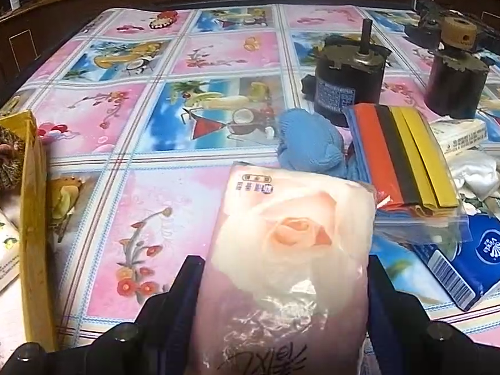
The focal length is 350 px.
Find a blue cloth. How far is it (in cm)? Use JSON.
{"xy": [310, 144], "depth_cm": 21.5}
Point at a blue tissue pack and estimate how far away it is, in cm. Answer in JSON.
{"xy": [490, 259], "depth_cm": 16.5}
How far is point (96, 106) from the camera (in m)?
0.329
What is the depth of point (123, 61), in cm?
41.9
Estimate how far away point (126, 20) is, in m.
0.533
